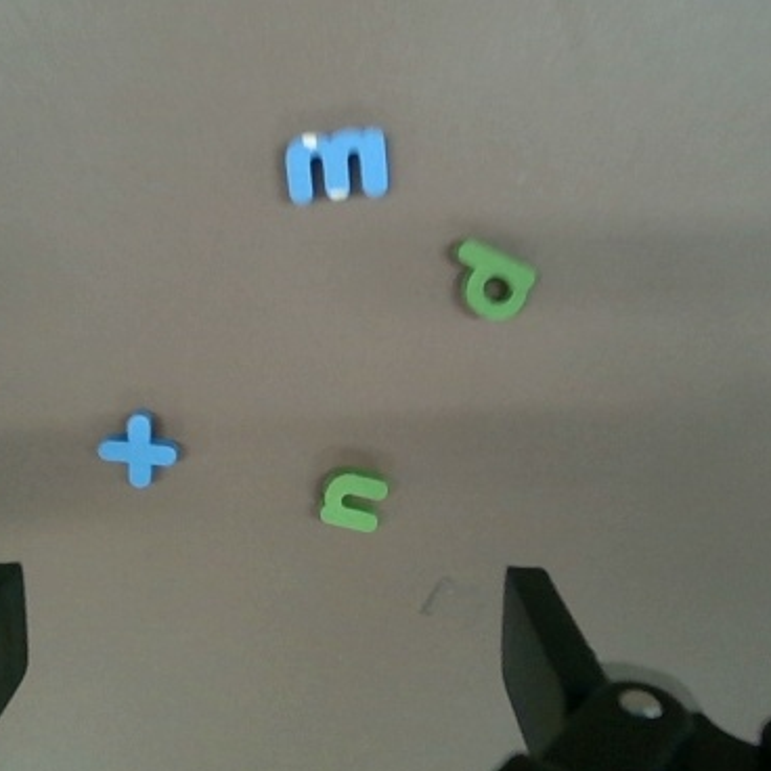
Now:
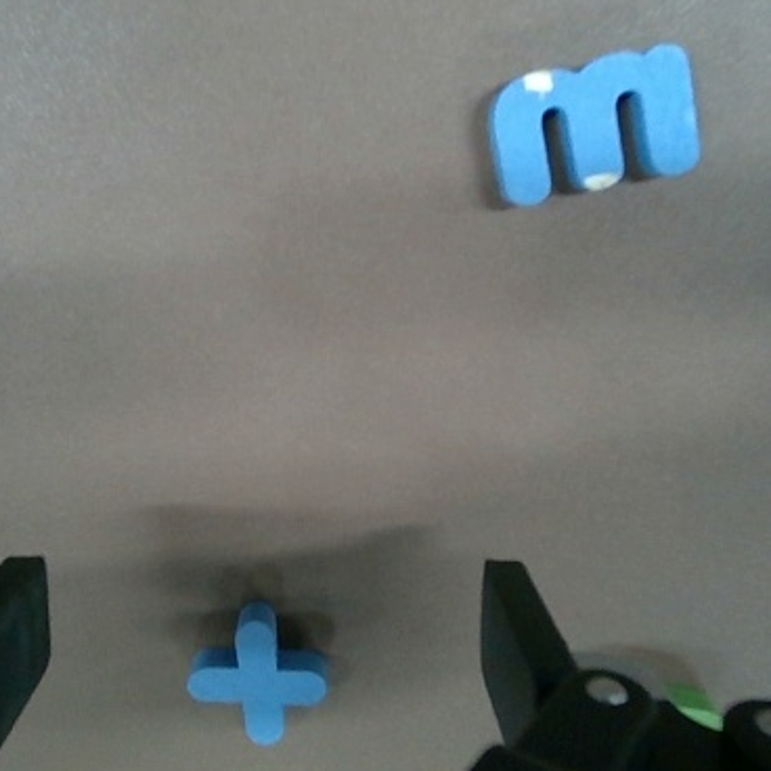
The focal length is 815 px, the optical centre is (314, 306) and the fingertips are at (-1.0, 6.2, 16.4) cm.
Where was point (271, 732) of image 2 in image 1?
[143, 480]
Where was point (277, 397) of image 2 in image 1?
[164, 295]
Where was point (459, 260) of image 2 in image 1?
[265, 230]
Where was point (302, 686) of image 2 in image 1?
[163, 454]
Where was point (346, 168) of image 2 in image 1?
[210, 175]
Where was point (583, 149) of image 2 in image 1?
[330, 179]
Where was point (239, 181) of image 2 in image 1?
[153, 176]
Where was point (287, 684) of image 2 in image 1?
[155, 453]
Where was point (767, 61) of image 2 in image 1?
[426, 141]
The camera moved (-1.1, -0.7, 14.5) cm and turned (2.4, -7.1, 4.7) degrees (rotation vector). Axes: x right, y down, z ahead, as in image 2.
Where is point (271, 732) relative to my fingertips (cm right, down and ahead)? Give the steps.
Same point in image 1: (143, 480)
Lens distortion: small
With the camera's turn undone = (143, 480) rotated by (-2.4, 7.1, -4.7) degrees = (261, 522)
Disparity in y = 522 - 732 = -210 px
Pixels from centre = 522 - 306 = 216 px
Depth = (focal length * move down - pixels from centre * move ahead) / disparity = (815 * (-0.7) - 216 * 14.5) / (-210) = (-570.5 - 3132) / (-210) = -3702.5 / (-210) = 17.6 cm
Right of the camera = (x - centre x) * depth / focal length = (271 - 314) * 17.6 / 815 = -0.9 cm
Down from the camera = (y - centre y) * depth / focal length = (732 - 306) * 17.6 / 815 = 9.2 cm
Offset = (right, down, depth) - fingertips = (-0.9, 9.2, 17.6) - (-1.0, 6.2, 16.4) = (0.1, 3.0, 1.2) cm
If I closed now, would that point be between the fingertips? no
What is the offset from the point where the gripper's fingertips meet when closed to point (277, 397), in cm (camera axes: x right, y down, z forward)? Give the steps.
Same point in image 1: (164, 295)
Lens distortion: small
With the camera's turn undone = (164, 295) rotated by (-2.4, 7.1, -4.7) degrees = (267, 337)
Disparity in y = 337 - 397 = -60 px
Pixels from centre = 337 - 306 = 31 px
Depth = (focal length * move down - pixels from centre * move ahead) / disparity = (815 * (-0.7) - 31 * 14.5) / (-60) = (-570.5 - 449.5) / (-60) = -1020 / (-60) = 17.0 cm
Right of the camera = (x - centre x) * depth / focal length = (277 - 314) * 17.0 / 815 = -0.8 cm
Down from the camera = (y - centre y) * depth / focal length = (397 - 306) * 17.0 / 815 = 1.9 cm
Offset = (right, down, depth) - fingertips = (-0.8, 1.9, 17.0) - (-1.0, 6.2, 16.4) = (0.2, -4.3, 0.6) cm
If I closed now, would that point be between the fingertips? no
